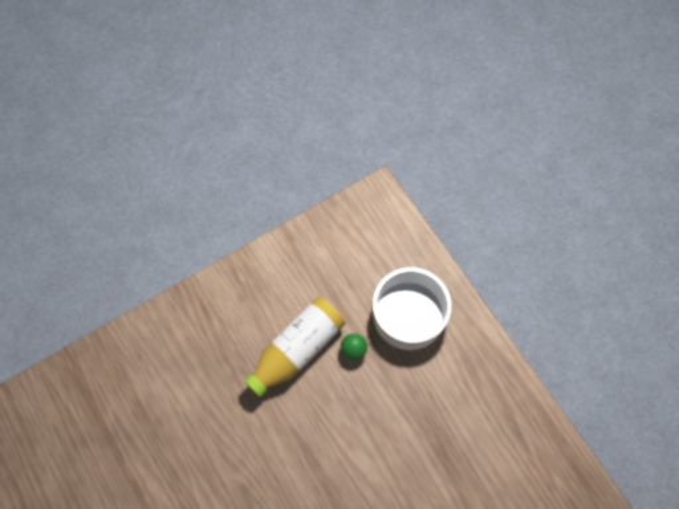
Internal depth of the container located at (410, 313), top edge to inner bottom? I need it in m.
0.047 metres

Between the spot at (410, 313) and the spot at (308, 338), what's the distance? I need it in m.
0.154 metres

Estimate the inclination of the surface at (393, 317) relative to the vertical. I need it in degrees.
90 deg

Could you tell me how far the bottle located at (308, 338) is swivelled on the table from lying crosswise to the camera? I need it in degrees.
46 deg

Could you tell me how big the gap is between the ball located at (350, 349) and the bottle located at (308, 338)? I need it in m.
0.011 metres

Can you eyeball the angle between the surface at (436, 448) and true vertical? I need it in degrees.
90 deg

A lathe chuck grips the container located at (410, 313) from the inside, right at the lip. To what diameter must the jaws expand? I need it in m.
0.096 metres

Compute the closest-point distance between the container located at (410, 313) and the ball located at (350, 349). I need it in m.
0.022 metres

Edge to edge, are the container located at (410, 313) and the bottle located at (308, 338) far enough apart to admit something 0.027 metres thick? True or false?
True

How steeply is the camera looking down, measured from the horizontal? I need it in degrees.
69 deg

